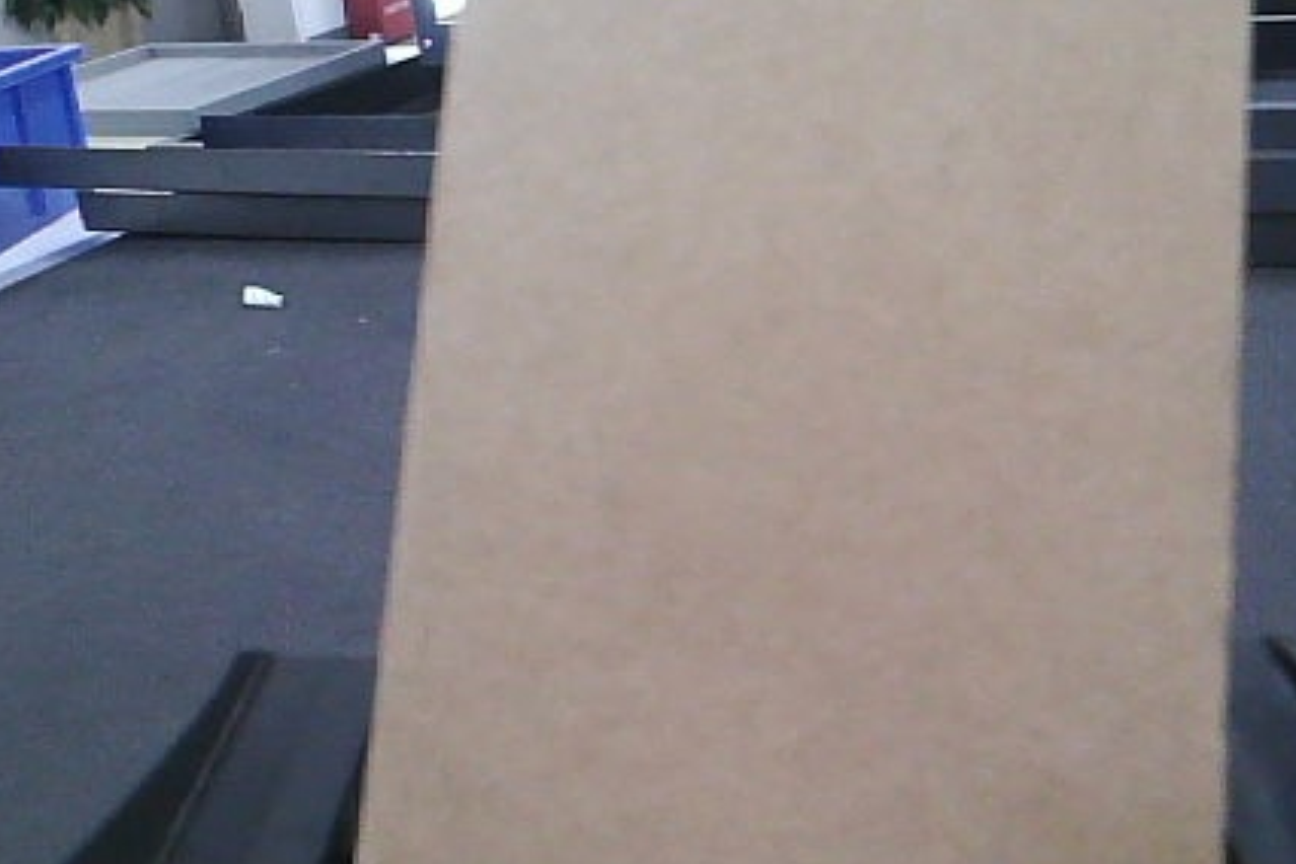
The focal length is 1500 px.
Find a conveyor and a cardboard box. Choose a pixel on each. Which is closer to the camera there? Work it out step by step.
Conveyor: at (50, 564), depth ~ 78.7 cm
Cardboard box: at (825, 415), depth ~ 8.6 cm
Compare the depths: 8.6 < 78.7
Closer to the camera: cardboard box
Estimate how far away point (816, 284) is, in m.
0.09
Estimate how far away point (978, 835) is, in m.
0.08
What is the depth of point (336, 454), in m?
0.88
